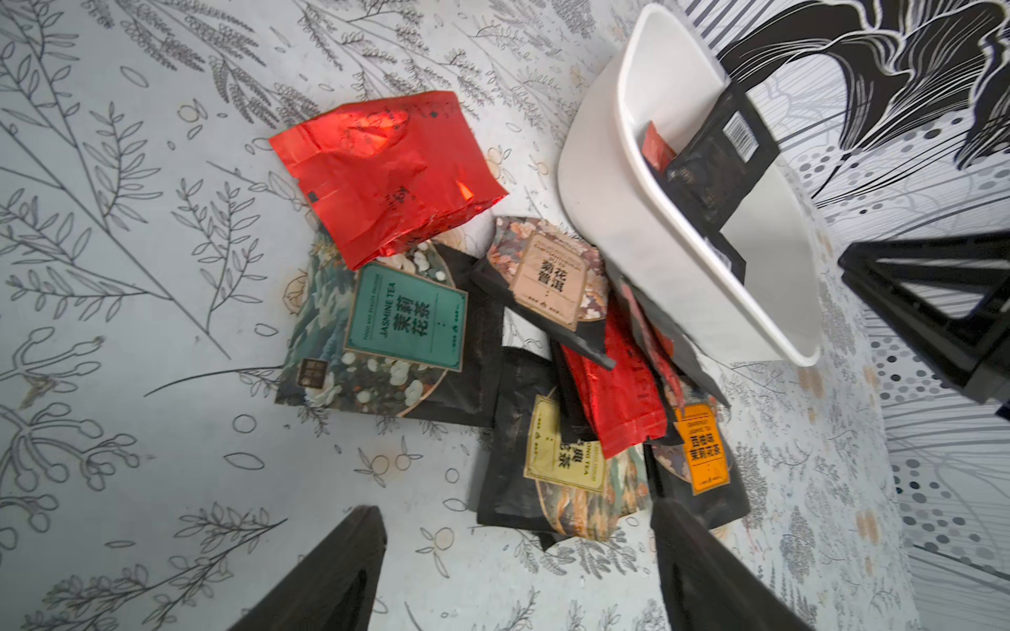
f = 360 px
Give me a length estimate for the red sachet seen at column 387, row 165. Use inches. Approximately 3.2 inches.
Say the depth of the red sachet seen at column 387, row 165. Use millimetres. Approximately 146 millimetres.
